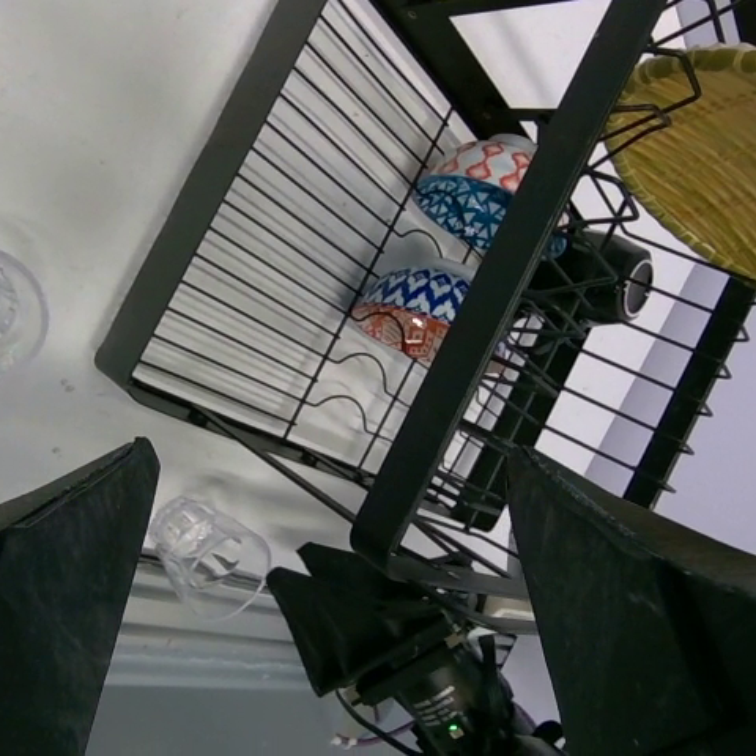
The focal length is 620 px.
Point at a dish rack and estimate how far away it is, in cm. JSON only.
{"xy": [235, 339], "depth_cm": 41.5}
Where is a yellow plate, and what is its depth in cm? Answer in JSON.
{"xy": [750, 177], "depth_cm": 26.0}
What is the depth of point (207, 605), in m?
0.48
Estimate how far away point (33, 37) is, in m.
0.29
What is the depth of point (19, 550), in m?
0.09
